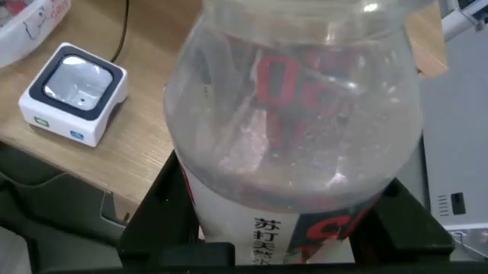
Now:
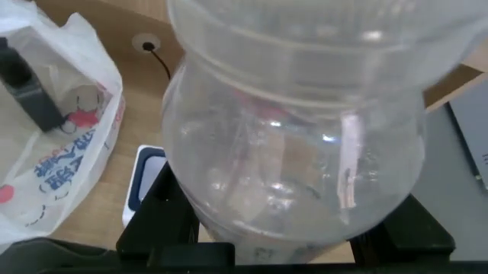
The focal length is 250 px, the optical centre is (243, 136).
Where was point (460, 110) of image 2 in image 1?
[429, 146]
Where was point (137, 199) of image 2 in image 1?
[41, 90]
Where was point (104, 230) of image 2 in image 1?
[3, 119]
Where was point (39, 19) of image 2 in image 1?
out of view
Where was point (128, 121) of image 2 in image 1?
[72, 30]
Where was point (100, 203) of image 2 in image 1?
[8, 92]
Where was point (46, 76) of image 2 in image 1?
out of view
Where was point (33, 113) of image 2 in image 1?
out of view
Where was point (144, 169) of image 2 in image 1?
[59, 66]
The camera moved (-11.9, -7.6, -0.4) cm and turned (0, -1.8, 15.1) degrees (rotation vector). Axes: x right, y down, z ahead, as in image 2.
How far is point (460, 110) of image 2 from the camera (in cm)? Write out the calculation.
In image 1: (429, 146)
Lens distortion: small
Without the rotation = (429, 146) rotated by (0, 1.8, -15.1) degrees = (437, 95)
Disparity in x = 437 - 460 = -23 px
Pixels from centre = 437 - 243 = 194 px
Depth = (focal length * move right - pixels from centre * move ahead) / disparity = (250 * (-11.9) - 194 * (-0.4)) / (-23) = (-2975 - (-77.6)) / (-23) = -2897.4 / (-23) = 126.0 cm
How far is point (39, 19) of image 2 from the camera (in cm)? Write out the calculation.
In image 1: out of view, so can't triangulate
Depth by eye: about 31.3 cm
